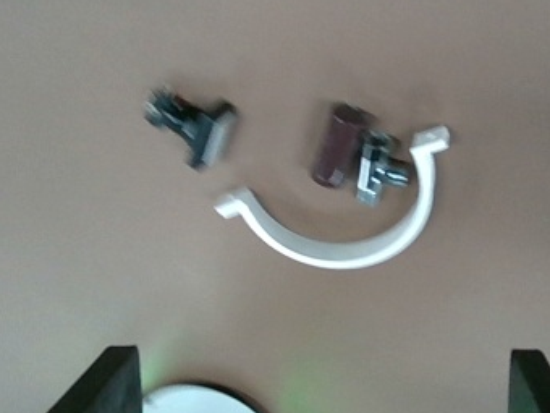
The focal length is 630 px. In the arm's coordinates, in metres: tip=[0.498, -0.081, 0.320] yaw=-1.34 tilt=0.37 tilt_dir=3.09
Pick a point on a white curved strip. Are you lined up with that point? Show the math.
White curved strip: at (371, 251)
Where the gripper would land: (396, 40)
Error right in the image ≈ -0.019 m
Error up in the image ≈ -0.178 m
Image right, in the arm's axes = (cos(yaw), sin(yaw)) = (cos(-1.34), sin(-1.34)) = (0.229, -0.973)
Image up, in the arm's axes = (-sin(yaw), cos(yaw)) = (0.973, 0.229)
Move = error right × image right + error up × image up = -0.019 × (0.229, -0.973) + (-0.178) × (0.973, 0.229) = (-0.178, -0.022) m
Target = tip + move = (0.498, -0.081) + (-0.178, -0.022) = (0.320, -0.103) m
Distance to move = √((-0.178)² + (-0.022)²) = 0.179 m
Lined up (within 0.02 m)? 0.179 ≥ 0.02, so no
